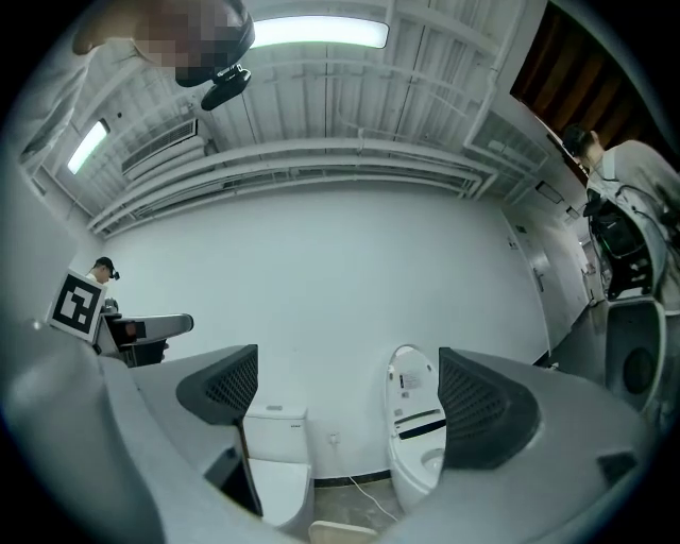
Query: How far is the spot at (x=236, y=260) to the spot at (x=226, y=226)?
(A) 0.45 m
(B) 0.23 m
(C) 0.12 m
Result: (A) 0.45 m
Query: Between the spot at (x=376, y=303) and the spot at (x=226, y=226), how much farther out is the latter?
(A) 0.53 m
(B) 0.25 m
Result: (B) 0.25 m
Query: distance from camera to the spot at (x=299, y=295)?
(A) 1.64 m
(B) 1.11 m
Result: (B) 1.11 m
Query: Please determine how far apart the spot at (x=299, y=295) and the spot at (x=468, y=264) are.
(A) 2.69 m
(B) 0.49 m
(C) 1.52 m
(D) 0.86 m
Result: (C) 1.52 m
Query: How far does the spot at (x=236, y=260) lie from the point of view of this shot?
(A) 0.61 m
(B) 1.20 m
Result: (B) 1.20 m
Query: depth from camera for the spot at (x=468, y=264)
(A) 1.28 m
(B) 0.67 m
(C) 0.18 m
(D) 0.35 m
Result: (A) 1.28 m
